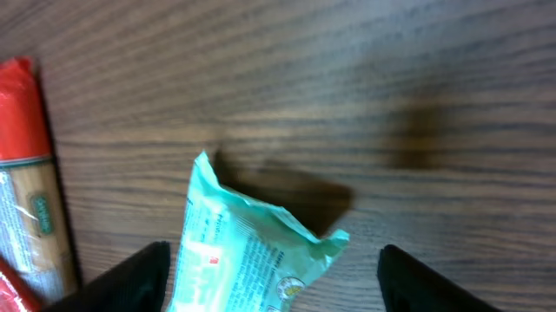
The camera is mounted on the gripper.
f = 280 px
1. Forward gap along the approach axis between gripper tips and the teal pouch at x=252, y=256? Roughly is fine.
2 cm
